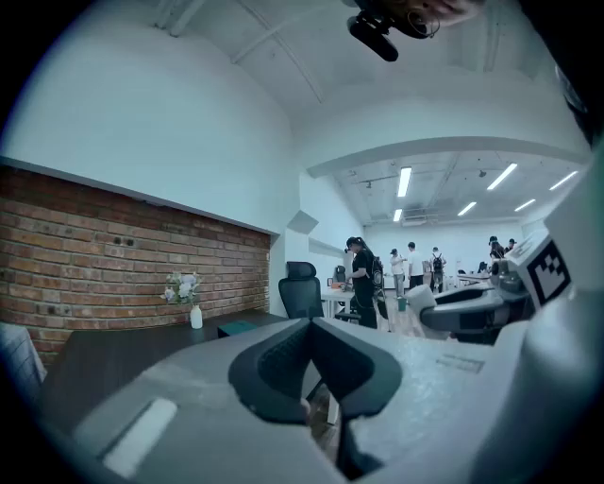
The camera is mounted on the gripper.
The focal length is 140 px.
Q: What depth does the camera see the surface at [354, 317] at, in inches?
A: About 45.1 inches
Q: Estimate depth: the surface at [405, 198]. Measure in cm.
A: About 370.5 centimetres
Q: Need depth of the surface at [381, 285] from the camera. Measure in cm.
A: About 162.4 centimetres
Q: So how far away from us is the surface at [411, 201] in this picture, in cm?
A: About 387.8 centimetres
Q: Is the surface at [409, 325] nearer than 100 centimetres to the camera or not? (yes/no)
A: No
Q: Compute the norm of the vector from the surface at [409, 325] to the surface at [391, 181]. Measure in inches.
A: About 127.3 inches
